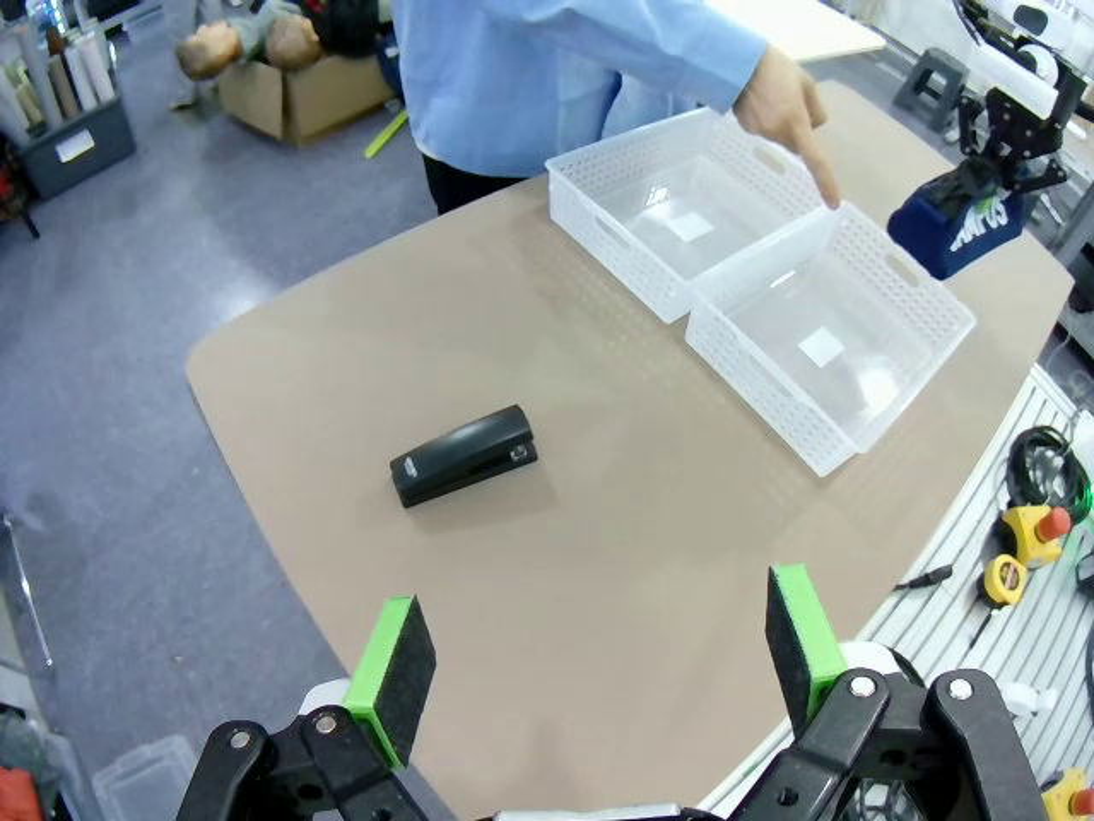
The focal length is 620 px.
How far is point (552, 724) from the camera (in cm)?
41.8
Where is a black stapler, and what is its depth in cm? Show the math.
Location: (491, 445)
Edge pixels: (393, 481), (530, 431)
Size in pixels = √((530 − 393)² + (481 − 431)²) = 146 px
Actual size ≈ 11.4 cm
Distance = focal length × actual size / size in pixels = 620 × 11.4 / 146 = 48.4 cm
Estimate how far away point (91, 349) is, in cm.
159.6
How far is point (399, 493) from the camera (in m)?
0.474
